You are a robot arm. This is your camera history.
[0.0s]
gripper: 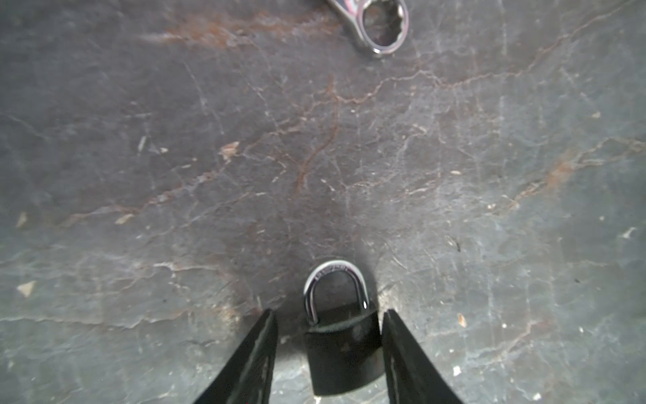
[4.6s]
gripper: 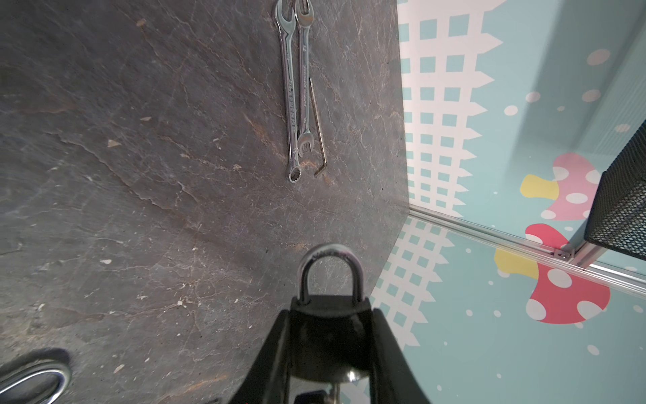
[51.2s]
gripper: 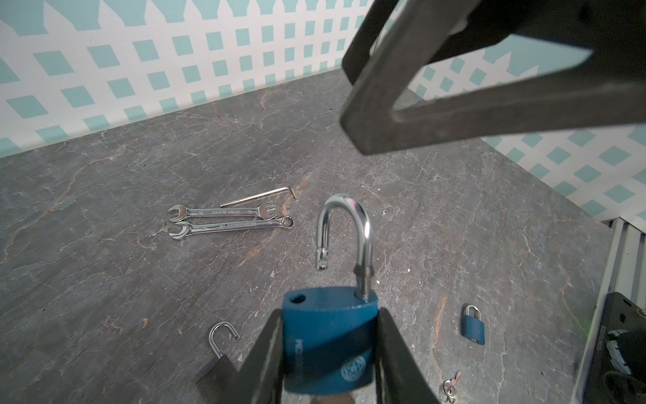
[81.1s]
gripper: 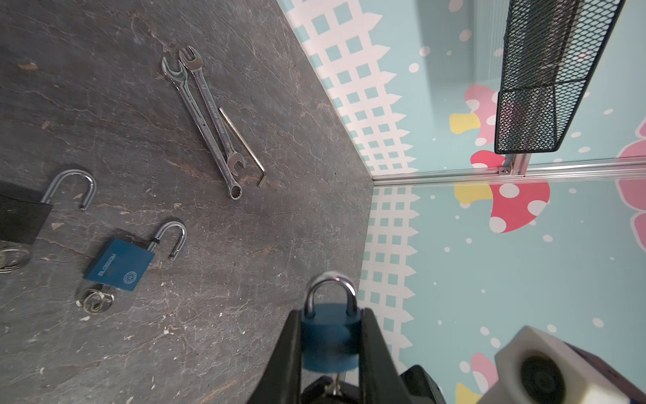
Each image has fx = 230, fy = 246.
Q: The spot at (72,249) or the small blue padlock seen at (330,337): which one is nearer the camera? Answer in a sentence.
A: Looking at the spot at (72,249) and the small blue padlock seen at (330,337), the camera sits closer to the small blue padlock seen at (330,337).
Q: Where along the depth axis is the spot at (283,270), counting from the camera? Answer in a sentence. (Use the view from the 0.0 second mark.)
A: The distance from the camera to the spot at (283,270) is 0.096 m.
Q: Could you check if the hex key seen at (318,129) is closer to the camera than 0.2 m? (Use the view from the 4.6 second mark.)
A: no
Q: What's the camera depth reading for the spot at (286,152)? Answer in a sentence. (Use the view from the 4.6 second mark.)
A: In camera coordinates, the spot at (286,152) has a depth of 0.262 m.
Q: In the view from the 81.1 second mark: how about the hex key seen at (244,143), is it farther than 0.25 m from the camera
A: yes
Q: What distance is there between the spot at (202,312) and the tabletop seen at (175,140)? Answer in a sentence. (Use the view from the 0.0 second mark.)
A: The spot at (202,312) and the tabletop seen at (175,140) are 0.066 m apart.
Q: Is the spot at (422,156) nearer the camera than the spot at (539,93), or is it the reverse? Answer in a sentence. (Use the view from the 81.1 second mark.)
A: The spot at (422,156) and the spot at (539,93) differ in depth, and the closer of them is the spot at (539,93).
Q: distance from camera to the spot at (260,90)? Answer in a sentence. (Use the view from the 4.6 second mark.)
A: The spot at (260,90) appears at a camera distance of 0.217 m.
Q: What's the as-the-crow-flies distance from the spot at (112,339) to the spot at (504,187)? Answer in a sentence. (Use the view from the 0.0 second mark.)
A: Taking depth into account, the spot at (112,339) and the spot at (504,187) are 0.179 m apart.
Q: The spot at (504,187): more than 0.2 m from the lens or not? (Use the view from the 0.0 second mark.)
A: no
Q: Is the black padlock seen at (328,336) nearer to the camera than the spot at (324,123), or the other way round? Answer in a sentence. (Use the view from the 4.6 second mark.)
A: Measured from the camera, the closer of the spot at (324,123) and the black padlock seen at (328,336) is the black padlock seen at (328,336).
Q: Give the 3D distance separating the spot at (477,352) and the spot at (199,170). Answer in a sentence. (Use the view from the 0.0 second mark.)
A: Between the spot at (477,352) and the spot at (199,170), the distance is 0.153 m.
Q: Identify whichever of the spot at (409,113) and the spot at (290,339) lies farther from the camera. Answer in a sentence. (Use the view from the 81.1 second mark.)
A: Of the spot at (409,113) and the spot at (290,339), the more remote from the camera is the spot at (409,113).
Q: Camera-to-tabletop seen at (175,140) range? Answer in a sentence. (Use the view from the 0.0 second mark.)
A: In camera coordinates, the tabletop seen at (175,140) has a depth of 0.085 m.
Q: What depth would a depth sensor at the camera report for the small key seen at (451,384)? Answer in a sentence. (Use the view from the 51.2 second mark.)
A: Measured from the camera, the small key seen at (451,384) is 0.259 m away.
